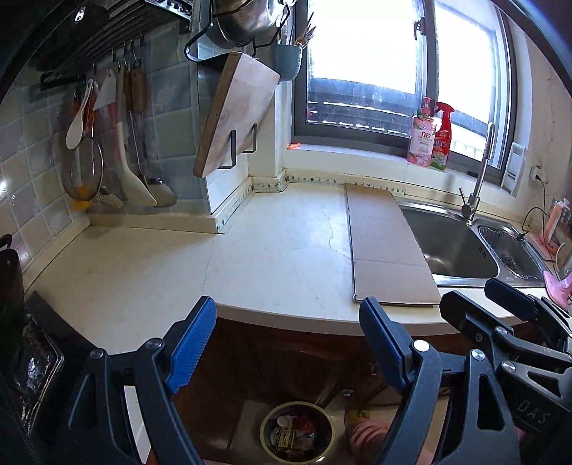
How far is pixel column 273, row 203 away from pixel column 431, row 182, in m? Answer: 0.591 m.
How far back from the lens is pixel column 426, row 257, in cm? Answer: 70.6 cm.
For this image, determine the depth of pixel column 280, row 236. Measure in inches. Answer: 18.4 in.
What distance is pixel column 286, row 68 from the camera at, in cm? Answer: 46.3 cm.
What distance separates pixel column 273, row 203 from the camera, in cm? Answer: 60.4 cm.
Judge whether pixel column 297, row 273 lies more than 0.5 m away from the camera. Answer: No.
